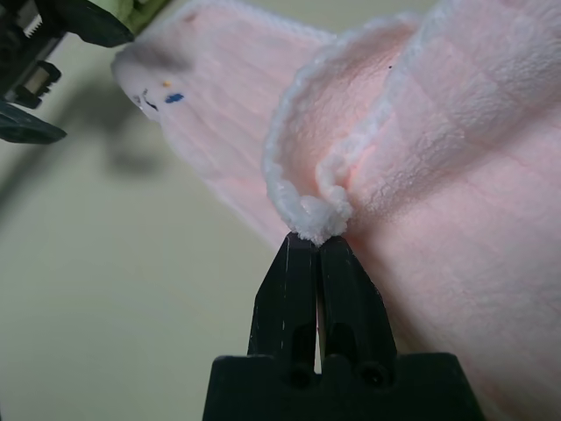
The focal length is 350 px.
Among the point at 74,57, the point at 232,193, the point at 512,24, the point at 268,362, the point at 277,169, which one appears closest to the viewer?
the point at 268,362

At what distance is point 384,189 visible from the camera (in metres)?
0.124

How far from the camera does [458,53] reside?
0.100m

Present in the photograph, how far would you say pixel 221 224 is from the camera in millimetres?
199

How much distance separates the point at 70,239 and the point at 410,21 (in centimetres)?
26.0

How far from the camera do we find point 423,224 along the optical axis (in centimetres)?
12.5

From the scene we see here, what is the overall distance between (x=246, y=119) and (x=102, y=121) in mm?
167

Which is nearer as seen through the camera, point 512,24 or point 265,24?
point 512,24

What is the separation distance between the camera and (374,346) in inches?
2.81

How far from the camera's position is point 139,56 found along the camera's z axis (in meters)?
0.300

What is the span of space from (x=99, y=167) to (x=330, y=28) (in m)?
0.207

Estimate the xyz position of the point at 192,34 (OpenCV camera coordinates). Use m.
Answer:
(-0.071, -0.150, 0.289)

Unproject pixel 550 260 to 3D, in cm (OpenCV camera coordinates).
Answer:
(8.4, 1.5, 10.3)

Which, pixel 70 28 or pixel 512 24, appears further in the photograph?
pixel 70 28

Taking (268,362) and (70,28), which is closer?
(268,362)

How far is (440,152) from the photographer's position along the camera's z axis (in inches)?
4.50

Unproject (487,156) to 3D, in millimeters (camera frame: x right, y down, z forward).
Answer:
(73, -19, 116)

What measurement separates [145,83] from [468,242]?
0.873 feet

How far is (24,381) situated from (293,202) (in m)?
0.221

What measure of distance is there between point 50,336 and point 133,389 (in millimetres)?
86

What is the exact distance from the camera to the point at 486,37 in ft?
0.312

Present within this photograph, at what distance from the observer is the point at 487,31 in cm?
9.4

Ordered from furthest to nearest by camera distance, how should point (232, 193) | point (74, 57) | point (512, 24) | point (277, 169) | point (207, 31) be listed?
point (74, 57)
point (207, 31)
point (232, 193)
point (277, 169)
point (512, 24)
